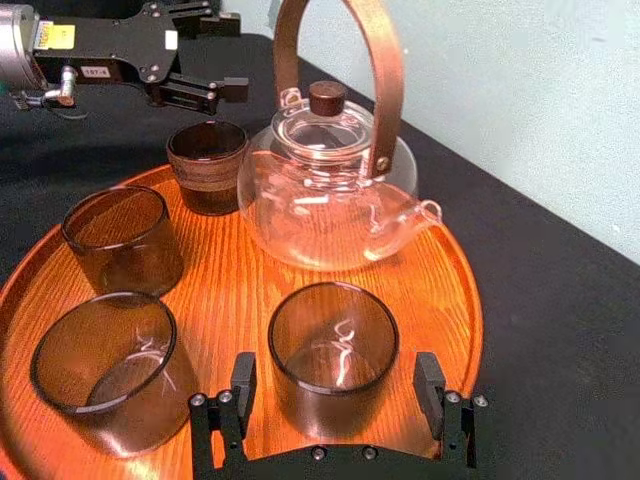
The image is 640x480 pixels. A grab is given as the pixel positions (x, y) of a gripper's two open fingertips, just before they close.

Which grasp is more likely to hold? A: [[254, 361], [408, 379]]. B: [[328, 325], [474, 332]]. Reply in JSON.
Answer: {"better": "A", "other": "finger_hits_object"}

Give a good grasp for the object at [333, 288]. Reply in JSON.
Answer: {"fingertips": [[252, 356], [410, 369]]}

